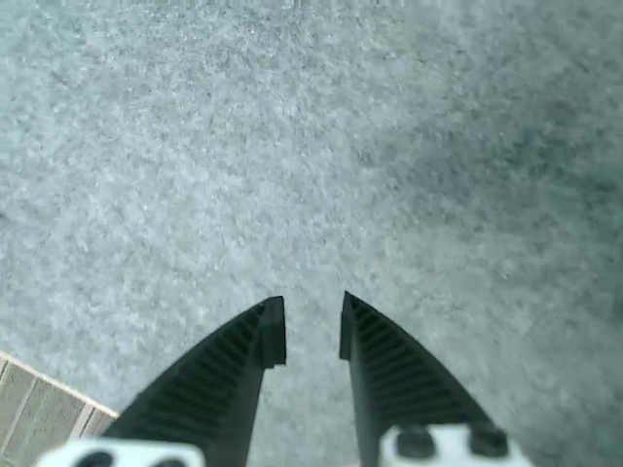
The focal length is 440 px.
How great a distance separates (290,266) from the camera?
0.751ft

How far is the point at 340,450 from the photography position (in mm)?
251

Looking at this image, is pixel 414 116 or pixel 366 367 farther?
pixel 414 116

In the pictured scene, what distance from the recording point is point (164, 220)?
0.228 m

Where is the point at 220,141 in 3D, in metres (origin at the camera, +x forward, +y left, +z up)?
(0.217, 0.044, 0.046)

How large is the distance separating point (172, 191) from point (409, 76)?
0.128m

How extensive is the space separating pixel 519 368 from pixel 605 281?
0.061 metres

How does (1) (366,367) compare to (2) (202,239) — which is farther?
(2) (202,239)

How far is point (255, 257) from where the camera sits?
9.03 inches

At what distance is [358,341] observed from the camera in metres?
0.111

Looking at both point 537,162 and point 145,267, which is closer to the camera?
point 537,162

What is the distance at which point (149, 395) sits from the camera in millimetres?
90

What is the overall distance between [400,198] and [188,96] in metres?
0.115

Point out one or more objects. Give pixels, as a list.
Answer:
- wooden strip (30, 413)

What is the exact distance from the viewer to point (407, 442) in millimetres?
75

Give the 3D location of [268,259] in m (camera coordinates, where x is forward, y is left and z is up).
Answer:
(0.229, 0.022, -0.013)

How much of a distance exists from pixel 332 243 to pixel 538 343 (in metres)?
0.119

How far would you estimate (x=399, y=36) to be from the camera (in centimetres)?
20.0
